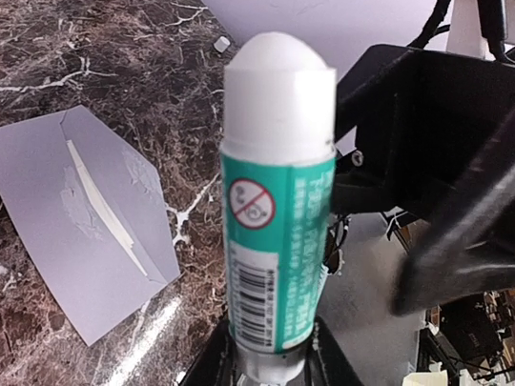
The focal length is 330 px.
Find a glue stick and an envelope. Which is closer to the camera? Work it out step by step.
Glue stick: at (278, 213), depth: about 5.7 cm
Envelope: at (72, 213), depth: about 27.0 cm
Compare the depths: 5.7 < 27.0
Closer: glue stick
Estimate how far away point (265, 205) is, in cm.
5.7
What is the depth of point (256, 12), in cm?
71.7
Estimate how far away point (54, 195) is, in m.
0.27
